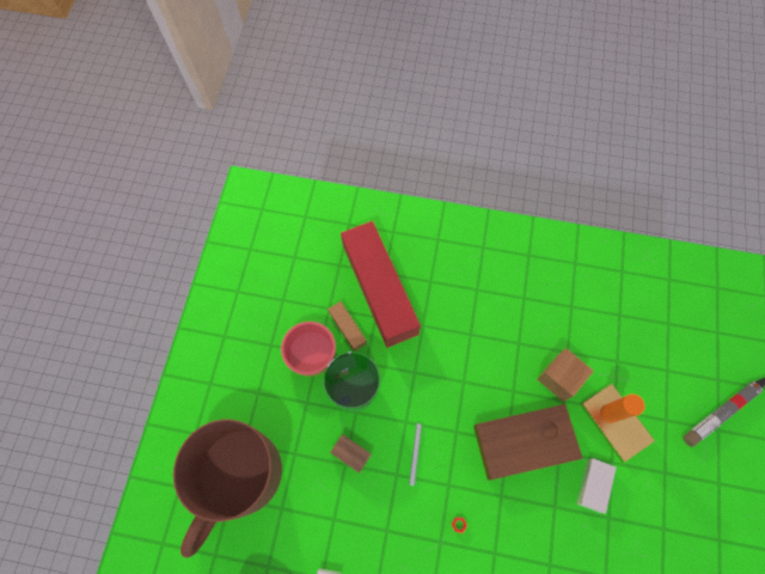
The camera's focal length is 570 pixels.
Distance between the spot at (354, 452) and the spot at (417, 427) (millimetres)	69
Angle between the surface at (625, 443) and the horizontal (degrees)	0
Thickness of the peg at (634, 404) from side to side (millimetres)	19
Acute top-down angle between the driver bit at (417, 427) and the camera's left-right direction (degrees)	82
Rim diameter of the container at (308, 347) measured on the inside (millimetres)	50
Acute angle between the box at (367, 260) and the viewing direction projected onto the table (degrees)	22
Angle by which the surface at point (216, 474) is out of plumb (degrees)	90
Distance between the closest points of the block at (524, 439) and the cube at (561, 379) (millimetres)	7
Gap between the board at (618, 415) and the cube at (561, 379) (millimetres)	14
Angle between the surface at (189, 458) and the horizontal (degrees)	89
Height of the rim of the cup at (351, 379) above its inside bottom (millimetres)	49
